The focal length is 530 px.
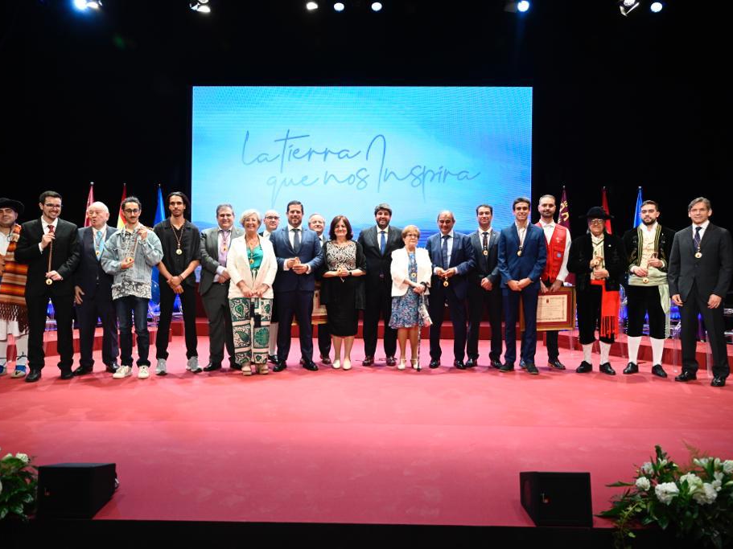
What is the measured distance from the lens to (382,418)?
326 cm

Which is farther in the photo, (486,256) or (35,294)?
(486,256)

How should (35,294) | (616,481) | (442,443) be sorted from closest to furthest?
(616,481) < (442,443) < (35,294)

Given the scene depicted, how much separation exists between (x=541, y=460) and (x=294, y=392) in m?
1.97

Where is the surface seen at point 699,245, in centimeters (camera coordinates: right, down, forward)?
(291, -25, 472)

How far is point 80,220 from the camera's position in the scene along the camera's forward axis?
8534 millimetres

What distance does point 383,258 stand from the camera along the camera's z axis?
5.35m

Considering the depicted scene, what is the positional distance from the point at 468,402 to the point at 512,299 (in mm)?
1671

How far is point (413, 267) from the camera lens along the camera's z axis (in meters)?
5.07

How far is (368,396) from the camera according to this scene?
387 cm

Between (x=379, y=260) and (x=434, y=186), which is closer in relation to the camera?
(x=379, y=260)

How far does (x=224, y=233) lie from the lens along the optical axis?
5.01 m

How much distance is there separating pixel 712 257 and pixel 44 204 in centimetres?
572

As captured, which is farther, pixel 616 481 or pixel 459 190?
pixel 459 190

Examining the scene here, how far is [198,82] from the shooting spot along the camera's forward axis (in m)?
8.33

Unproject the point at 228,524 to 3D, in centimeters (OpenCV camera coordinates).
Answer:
(-49, 88, 186)

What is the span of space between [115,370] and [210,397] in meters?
1.44

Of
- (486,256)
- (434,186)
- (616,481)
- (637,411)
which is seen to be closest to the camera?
(616,481)

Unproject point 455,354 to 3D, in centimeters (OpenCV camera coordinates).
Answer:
(88, 79, 526)

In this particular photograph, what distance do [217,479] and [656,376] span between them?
166 inches

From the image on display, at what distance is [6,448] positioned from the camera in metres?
2.61

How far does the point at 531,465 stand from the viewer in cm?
248

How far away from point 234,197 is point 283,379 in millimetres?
4407
